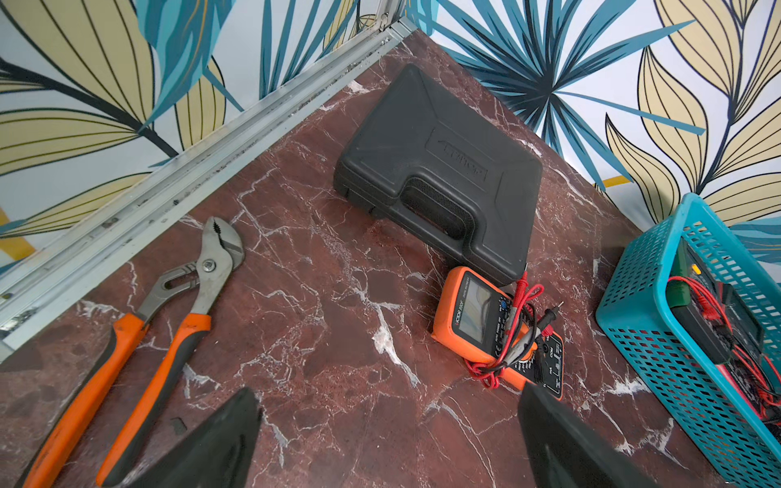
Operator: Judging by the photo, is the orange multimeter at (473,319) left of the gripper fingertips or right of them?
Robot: right
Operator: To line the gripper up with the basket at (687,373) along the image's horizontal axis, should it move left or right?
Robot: right
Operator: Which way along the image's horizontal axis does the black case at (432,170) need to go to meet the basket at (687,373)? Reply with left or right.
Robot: right
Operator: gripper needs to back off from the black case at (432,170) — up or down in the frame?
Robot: down
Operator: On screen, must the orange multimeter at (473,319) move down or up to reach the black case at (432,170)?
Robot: up
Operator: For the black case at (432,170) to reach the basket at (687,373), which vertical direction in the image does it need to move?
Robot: down
